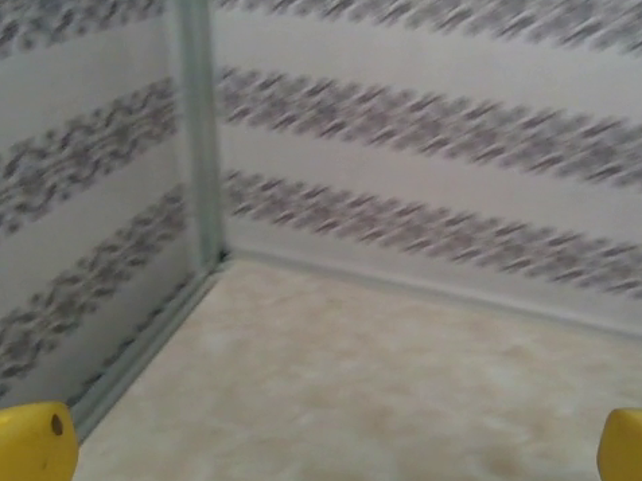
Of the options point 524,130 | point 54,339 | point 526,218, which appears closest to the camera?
point 54,339

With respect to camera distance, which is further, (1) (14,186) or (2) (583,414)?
(2) (583,414)

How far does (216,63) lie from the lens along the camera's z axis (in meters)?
0.619

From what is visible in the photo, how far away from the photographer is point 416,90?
1.851 ft

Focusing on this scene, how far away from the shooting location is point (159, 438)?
468 millimetres

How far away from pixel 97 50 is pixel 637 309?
0.636 metres

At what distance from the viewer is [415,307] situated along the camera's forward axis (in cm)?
63.2

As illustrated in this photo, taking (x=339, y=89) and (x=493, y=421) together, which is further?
(x=339, y=89)

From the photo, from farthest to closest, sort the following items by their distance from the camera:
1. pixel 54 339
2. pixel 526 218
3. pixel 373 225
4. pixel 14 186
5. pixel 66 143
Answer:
pixel 373 225
pixel 526 218
pixel 54 339
pixel 66 143
pixel 14 186

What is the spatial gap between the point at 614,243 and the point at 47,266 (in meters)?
0.580

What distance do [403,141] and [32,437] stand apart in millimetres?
551

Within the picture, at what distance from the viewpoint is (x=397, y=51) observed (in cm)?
55.0

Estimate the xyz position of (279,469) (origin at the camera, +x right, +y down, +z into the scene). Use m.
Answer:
(-0.035, 0.193, 0.446)

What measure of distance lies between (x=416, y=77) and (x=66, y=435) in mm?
529

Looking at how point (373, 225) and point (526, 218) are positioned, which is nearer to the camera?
point (526, 218)

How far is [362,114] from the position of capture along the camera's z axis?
1.959 feet

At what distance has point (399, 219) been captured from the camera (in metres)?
0.648

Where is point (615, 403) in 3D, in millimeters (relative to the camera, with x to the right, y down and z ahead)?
(292, 162, 514)

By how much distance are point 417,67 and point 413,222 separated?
184mm

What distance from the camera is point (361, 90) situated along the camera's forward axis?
58.2cm

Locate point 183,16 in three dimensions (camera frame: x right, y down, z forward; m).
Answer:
(-0.148, -0.242, 0.571)

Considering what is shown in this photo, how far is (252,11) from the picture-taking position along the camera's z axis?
57.5 centimetres

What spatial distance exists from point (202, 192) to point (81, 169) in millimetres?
212
